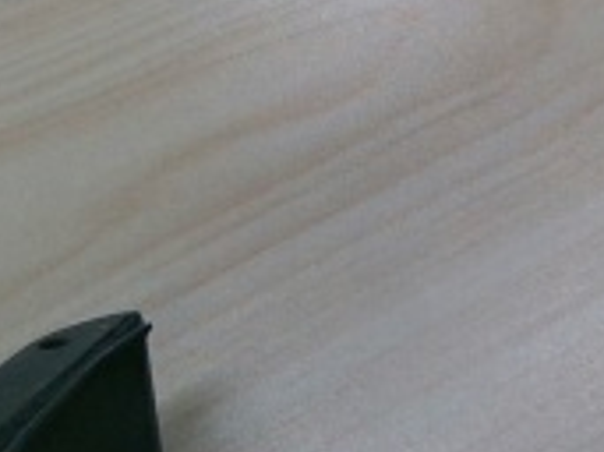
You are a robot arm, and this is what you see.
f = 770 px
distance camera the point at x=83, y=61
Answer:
6.0 inches
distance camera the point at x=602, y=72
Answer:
5.2 inches
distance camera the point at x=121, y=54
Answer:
6.0 inches
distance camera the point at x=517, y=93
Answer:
5.3 inches
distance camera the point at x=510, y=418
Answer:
4.1 inches
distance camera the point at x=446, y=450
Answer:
4.1 inches
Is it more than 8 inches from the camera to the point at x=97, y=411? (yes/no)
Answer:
no
